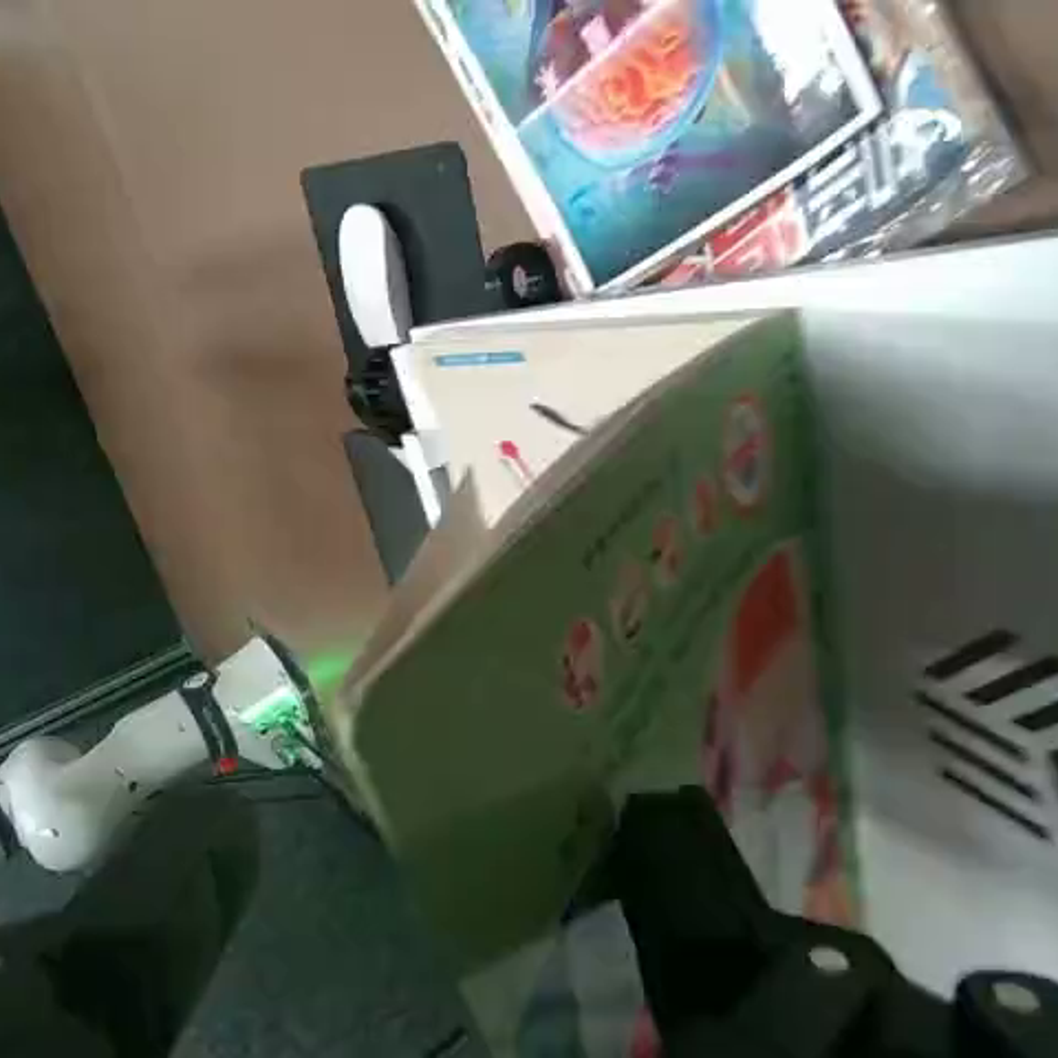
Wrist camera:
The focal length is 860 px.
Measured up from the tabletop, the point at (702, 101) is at 0.02 metres.
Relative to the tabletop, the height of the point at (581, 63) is 0.03 metres.
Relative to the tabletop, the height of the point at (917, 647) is 0.11 metres.
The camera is 0.31 metres above the tabletop.
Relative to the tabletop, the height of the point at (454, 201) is 0.00 metres.
